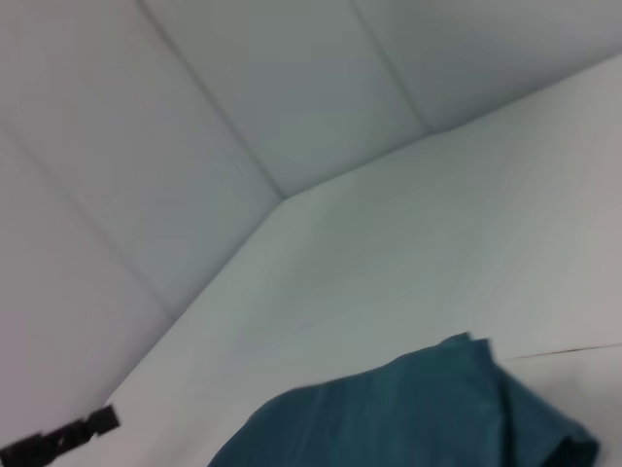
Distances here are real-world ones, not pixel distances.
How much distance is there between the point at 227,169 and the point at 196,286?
0.25 meters

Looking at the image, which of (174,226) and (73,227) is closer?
(73,227)

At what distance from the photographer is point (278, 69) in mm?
1083

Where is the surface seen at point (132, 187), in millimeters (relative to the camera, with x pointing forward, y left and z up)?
(1045, 324, 86)

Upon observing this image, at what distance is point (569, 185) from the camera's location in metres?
0.61

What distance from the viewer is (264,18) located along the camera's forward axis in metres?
1.03

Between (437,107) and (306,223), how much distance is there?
0.30 m

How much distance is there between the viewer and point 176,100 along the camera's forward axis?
44.86 inches

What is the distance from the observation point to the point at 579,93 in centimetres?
79.0

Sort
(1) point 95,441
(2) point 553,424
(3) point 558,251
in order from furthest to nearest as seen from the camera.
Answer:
(1) point 95,441, (3) point 558,251, (2) point 553,424

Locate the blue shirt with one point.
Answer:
(418, 413)

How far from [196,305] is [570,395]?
2.467 ft

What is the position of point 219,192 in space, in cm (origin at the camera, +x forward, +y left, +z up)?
(117.6, 19.4, 8.7)

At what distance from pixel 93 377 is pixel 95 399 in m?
0.03

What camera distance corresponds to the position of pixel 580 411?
0.37 m

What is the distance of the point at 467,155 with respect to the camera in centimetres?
84.9

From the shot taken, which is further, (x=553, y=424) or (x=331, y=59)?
(x=331, y=59)

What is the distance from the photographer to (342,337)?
625 millimetres
